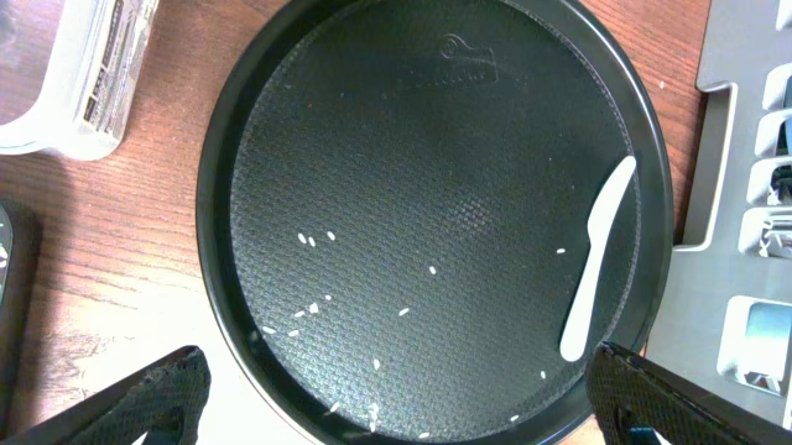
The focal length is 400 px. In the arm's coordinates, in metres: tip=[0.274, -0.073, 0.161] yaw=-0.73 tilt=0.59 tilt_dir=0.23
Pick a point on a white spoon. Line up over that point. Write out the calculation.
White spoon: at (609, 199)
Going straight down, the gripper lands at: (301, 281)
Offset right in the picture ~ 0.245 m
Offset up in the picture ~ 0.059 m
Picture right, in the arm's axes = (cos(yaw), sin(yaw)) = (cos(-0.73), sin(-0.73)) = (0.745, -0.667)
Picture up, in the arm's axes = (-sin(yaw), cos(yaw)) = (0.667, 0.745)
Move = offset right * picture right + offset up * picture up = 0.245 * (0.745, -0.667) + 0.059 * (0.667, 0.745) = (0.222, -0.119) m
Target = tip + move = (0.274, -0.073) + (0.222, -0.119) = (0.496, -0.192) m
Distance to move = sqrt(0.222**2 + (-0.119)**2) = 0.252 m
Lined up before moving (within 0.02 m)? 0.252 >= 0.02, so no
